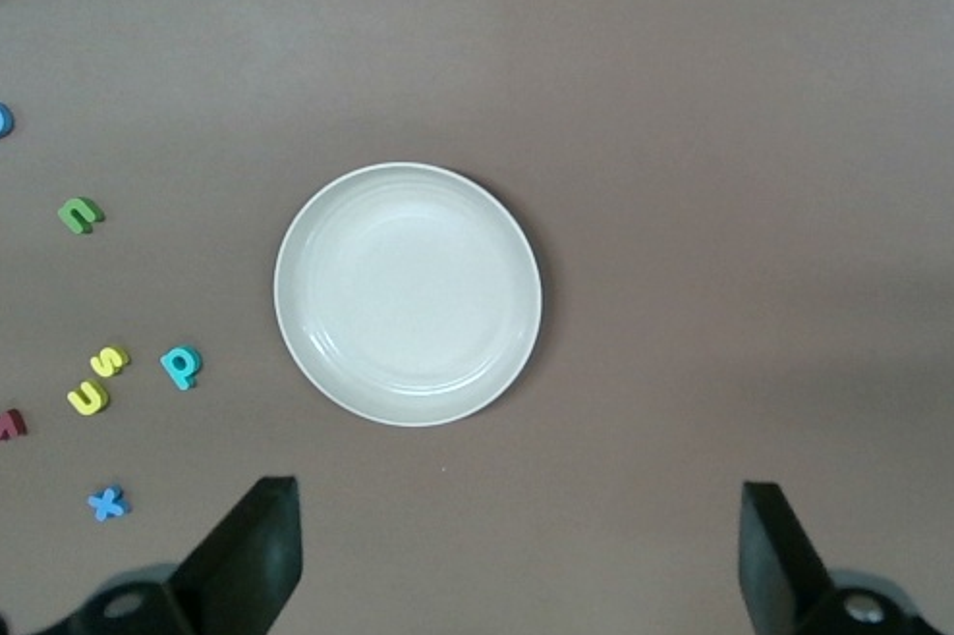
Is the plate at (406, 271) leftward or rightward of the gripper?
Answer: Left
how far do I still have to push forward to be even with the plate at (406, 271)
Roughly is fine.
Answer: 40 centimetres
